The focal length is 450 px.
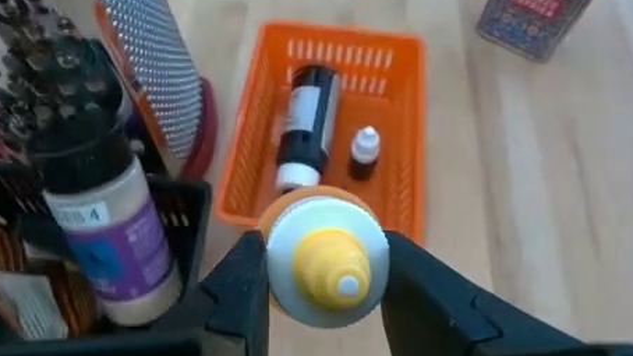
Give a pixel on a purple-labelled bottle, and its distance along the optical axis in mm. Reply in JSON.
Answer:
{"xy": [106, 228], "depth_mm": 207}

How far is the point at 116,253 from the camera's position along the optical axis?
0.216 metres

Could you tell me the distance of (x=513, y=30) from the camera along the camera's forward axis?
0.372 meters

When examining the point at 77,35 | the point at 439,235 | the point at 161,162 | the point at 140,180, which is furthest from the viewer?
the point at 439,235

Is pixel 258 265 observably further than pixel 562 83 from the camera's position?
No

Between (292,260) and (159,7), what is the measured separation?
19.6 centimetres

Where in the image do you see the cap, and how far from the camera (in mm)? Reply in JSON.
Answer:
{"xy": [325, 260], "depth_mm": 88}

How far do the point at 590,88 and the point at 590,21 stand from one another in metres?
0.079

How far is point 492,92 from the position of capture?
1.198ft

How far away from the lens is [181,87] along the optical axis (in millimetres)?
274

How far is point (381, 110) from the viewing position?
0.344 metres

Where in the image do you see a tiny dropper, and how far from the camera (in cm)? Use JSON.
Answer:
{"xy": [365, 152], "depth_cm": 28.7}

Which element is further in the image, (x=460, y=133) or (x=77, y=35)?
(x=460, y=133)

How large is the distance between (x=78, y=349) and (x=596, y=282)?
330 millimetres

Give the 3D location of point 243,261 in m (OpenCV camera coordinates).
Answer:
(-0.014, 0.016, 0.086)

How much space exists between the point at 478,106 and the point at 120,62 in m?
0.265

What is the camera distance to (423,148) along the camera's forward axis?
270mm

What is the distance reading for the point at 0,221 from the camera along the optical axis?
27.3 centimetres

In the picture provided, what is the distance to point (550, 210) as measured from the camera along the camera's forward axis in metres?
0.318

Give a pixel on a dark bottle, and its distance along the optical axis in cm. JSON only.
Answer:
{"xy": [308, 123], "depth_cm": 29.7}

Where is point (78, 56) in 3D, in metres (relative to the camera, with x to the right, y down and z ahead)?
(-0.107, -0.054, 0.193)
